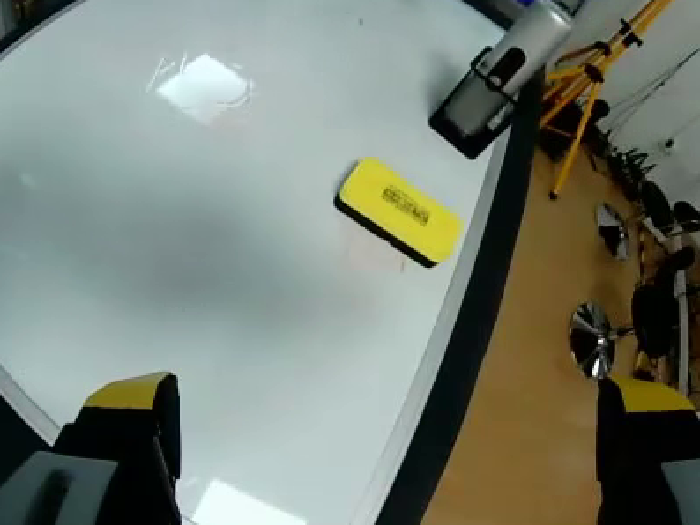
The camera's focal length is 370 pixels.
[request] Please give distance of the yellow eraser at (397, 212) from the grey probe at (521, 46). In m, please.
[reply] 0.20 metres
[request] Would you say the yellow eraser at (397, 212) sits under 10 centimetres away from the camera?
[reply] no
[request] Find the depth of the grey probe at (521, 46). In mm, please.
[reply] 283 millimetres
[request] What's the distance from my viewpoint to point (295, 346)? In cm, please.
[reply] 27 centimetres
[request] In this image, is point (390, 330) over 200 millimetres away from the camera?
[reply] yes
